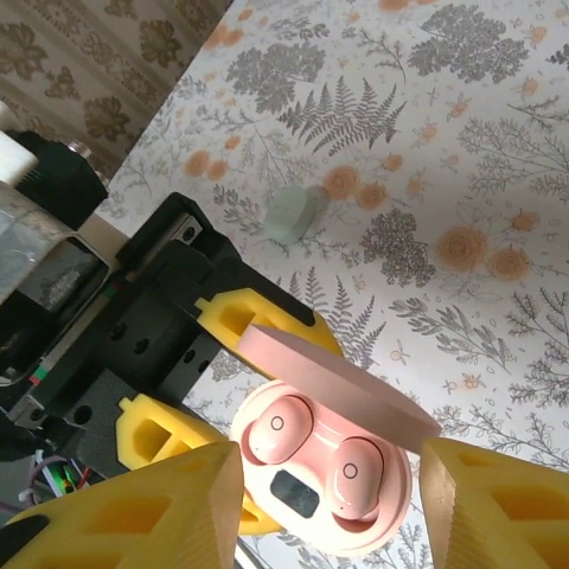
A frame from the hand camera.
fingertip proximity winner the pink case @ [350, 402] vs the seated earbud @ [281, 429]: the pink case
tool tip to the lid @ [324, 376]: 0.02 m
